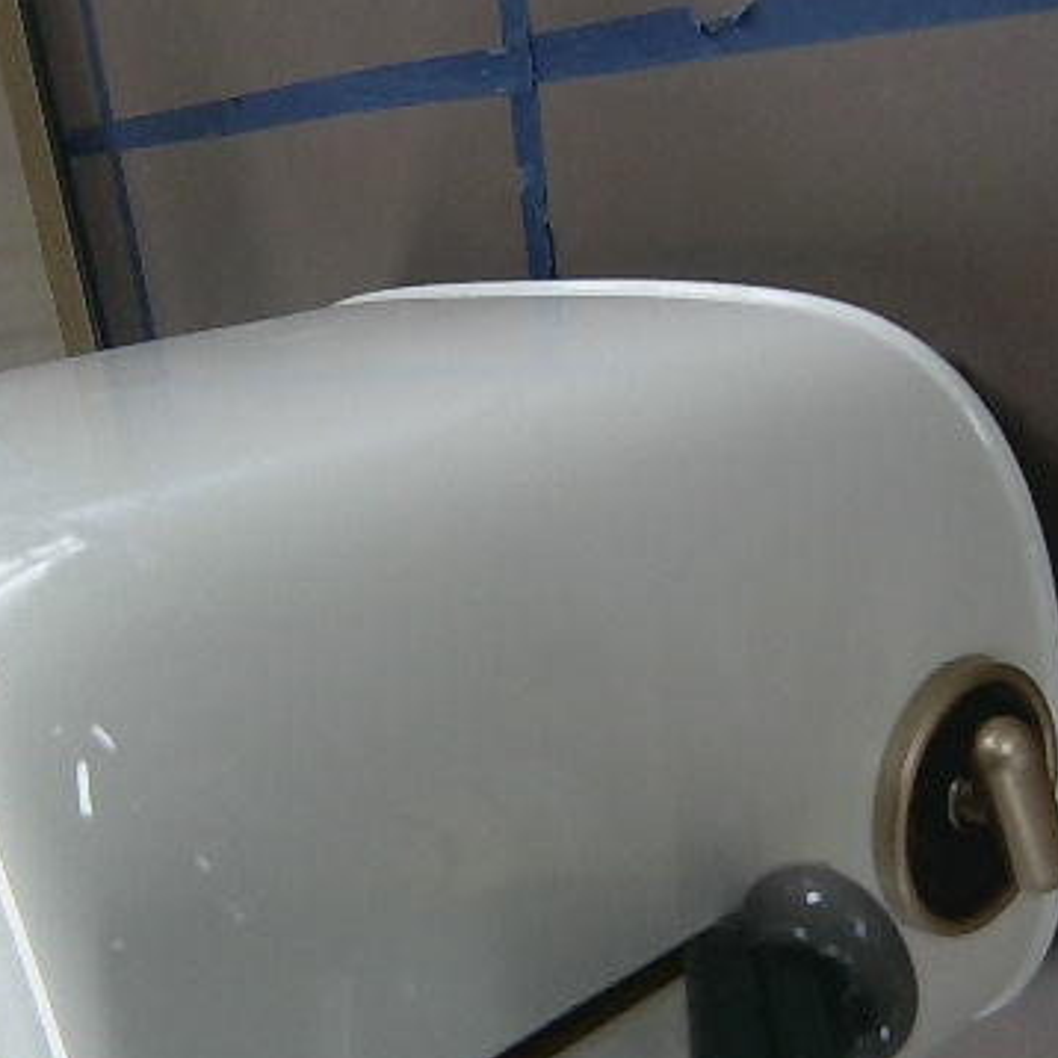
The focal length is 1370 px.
### Measure longest side of the small brass dial.
about 4 cm

### Determine whether the small brass dial is wider than 6.1 cm. (Y/N)
N

### How much distance separates the camera from the grey lever knob?
about 16 cm

